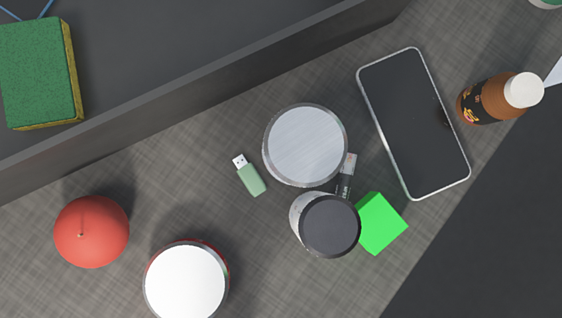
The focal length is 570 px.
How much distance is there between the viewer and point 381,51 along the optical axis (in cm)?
61.1

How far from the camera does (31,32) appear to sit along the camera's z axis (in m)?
0.561

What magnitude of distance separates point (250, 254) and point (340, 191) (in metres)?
0.115

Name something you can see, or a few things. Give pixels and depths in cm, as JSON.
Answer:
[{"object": "sponge", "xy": [38, 74], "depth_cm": 56.0}, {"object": "phone", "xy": [413, 123], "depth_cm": 60.2}, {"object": "bottle", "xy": [499, 98], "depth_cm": 51.8}, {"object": "can", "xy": [186, 280], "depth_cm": 56.0}]

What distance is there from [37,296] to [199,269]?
175 millimetres

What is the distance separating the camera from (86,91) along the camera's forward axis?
0.593m

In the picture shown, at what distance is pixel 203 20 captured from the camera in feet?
1.970

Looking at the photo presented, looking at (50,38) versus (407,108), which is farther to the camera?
(407,108)

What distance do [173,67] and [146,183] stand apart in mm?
124

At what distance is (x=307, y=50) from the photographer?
0.536 m

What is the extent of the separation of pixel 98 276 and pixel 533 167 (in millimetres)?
694

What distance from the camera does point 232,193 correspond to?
0.599 m

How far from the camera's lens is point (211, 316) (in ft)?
1.843

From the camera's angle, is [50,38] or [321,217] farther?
[50,38]

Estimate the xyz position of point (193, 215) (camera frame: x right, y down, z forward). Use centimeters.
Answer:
(-9.2, 5.9, 59.7)

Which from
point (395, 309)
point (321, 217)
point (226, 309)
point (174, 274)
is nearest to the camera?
point (321, 217)

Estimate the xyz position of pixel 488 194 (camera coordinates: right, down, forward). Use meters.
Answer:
(0.372, 0.063, 1.024)

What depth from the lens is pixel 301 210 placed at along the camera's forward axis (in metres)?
0.481
